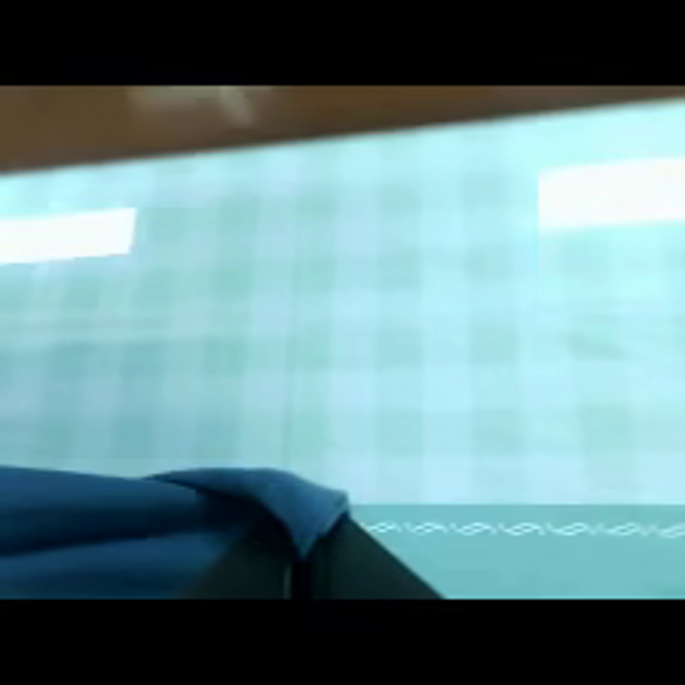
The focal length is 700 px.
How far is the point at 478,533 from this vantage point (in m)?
0.54

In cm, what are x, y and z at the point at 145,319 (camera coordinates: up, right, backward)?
(5.9, -14.8, -67.9)

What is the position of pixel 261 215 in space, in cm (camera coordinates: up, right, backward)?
(16.4, -3.6, -69.7)

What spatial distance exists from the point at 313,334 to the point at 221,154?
0.24 meters

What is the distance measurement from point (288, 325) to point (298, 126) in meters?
0.23

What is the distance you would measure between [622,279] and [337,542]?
51.9 centimetres

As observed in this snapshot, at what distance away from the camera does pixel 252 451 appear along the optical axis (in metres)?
0.61

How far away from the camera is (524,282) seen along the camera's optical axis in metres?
0.61

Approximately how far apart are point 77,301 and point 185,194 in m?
0.15

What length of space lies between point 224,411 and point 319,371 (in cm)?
9.2

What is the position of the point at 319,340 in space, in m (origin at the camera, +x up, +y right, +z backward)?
(0.036, 0.020, -0.631)

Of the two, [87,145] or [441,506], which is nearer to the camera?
[441,506]

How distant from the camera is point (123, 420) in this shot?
25.37 inches

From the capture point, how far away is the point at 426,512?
55.5 centimetres

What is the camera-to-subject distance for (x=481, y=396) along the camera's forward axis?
1.897 ft

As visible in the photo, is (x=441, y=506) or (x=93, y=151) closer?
(x=441, y=506)

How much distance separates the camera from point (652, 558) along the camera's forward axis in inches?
20.06

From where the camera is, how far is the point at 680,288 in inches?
22.74

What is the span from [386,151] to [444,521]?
14.43 inches

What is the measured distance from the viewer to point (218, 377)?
2.098 ft
